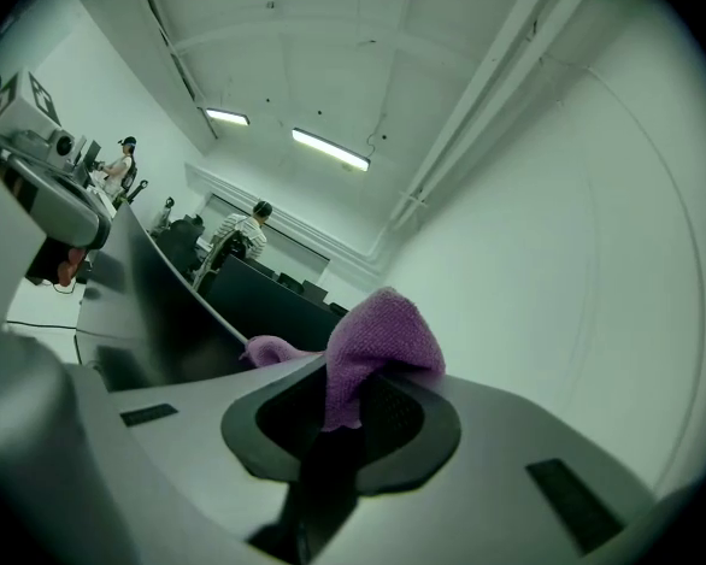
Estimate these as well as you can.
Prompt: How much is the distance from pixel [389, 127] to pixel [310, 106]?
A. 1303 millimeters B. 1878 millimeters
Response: A

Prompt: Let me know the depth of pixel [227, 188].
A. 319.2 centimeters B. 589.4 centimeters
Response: A

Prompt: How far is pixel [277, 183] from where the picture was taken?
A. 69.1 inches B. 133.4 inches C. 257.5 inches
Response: B

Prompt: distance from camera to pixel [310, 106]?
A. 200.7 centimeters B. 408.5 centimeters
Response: A

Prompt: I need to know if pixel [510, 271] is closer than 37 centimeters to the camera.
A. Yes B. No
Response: B

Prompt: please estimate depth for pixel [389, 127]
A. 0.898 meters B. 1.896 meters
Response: B

